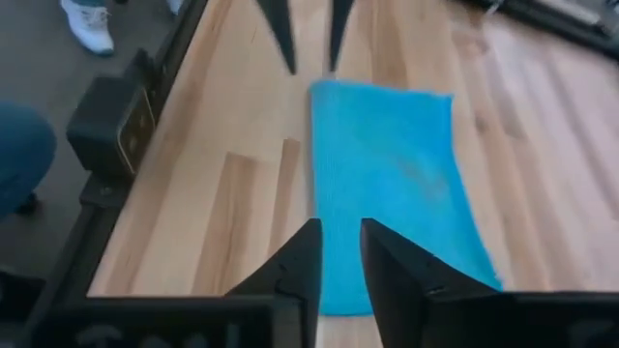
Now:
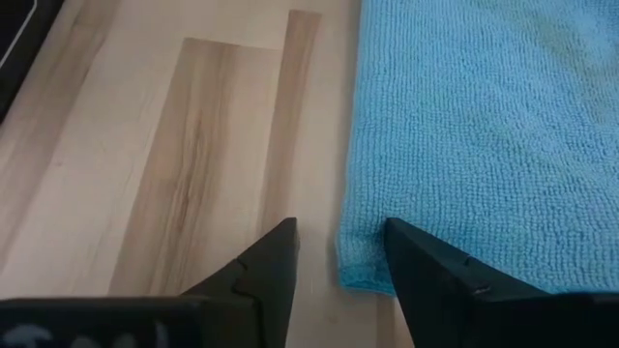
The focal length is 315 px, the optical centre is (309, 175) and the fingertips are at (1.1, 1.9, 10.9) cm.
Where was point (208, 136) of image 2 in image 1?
[241, 211]
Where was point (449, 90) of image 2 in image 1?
[360, 195]
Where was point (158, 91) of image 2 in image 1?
[214, 184]
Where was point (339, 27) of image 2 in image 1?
[304, 152]
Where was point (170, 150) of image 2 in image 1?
[221, 218]
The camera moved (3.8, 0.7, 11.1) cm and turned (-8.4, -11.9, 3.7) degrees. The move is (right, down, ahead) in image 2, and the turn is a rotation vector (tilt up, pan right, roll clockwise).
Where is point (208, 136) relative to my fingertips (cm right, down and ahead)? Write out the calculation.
Match in image 1: (241, 211)
Lens distortion: small
With the camera's turn undone = (241, 211) rotated by (8.4, 11.9, -3.7) degrees = (309, 166)
Shift in x = 309 − 208 = 101 px
Pixels from centre = 309 − 309 = 0 px
Depth = (focal length × move right − pixels from centre × move ahead) / shift = (315 × 3.8 − 0 × 11.1) / 101 = (1197 − 0) / 101 = 1197 / 101 = 11.9 cm
Right of the camera = (x − centre x) × depth / focal length = (208 − 309) × 11.9 / 315 = -3.8 cm
Down from the camera = (y − centre y) × depth / focal length = (136 − 175) × 11.9 / 315 = -1.5 cm
Offset = (right, down, depth) − fingertips = (-3.8, -1.5, 11.9) − (1.1, 1.9, 10.9) = (-4.9, -3.4, 1.0) cm
Between the fingers? no
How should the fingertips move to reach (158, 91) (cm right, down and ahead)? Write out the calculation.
Match in image 1: (214, 184)
Lens distortion: small
With the camera's turn undone = (214, 184) rotated by (8.4, 11.9, -3.7) degrees = (281, 142)
Shift in x = 281 − 158 = 123 px
Pixels from centre = 281 − 309 = -28 px
Depth = (focal length × move right − pixels from centre × move ahead) / shift = (315 × 3.8 − (-28) × 11.1) / 123 = (1197 − (-310.8)) / 123 = 1507.8 / 123 = 12.3 cm
Right of the camera = (x − centre x) × depth / focal length = (158 − 309) × 12.3 / 315 = -5.9 cm
Down from the camera = (y − centre y) × depth / focal length = (91 − 175) × 12.3 / 315 = -3.3 cm
Offset = (right, down, depth) − fingertips = (-5.9, -3.3, 12.3) − (1.1, 1.9, 10.9) = (-7.0, -5.2, 1.4) cm
Between the fingers? no
